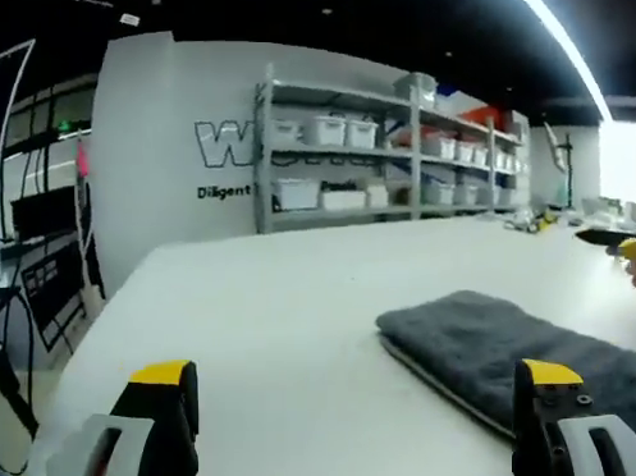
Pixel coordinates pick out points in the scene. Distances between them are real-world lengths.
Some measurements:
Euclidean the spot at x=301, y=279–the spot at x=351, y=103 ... 2.474 meters
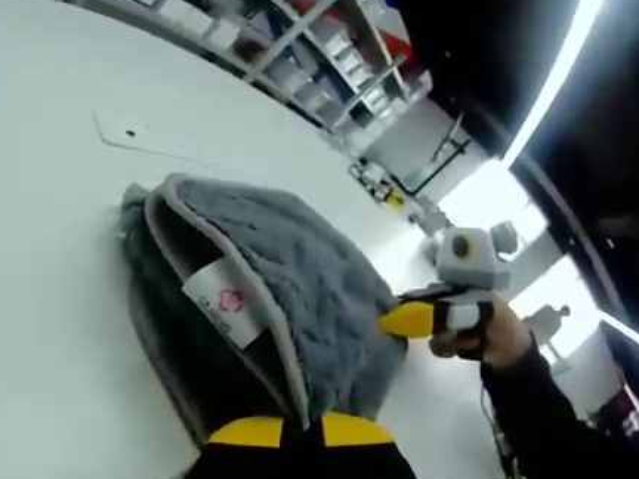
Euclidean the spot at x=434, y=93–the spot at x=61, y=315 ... 6.596 meters
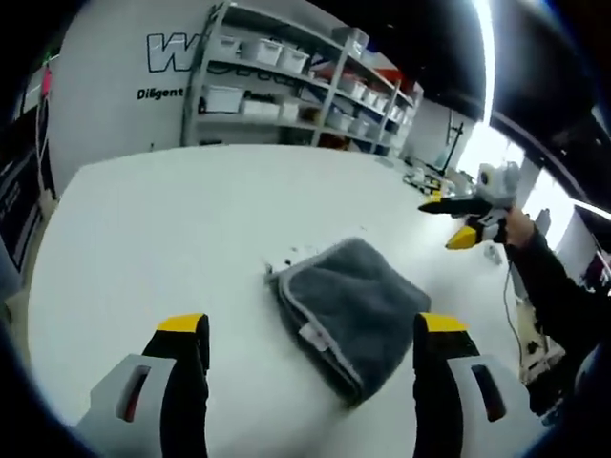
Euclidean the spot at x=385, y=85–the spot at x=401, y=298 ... 3.701 meters
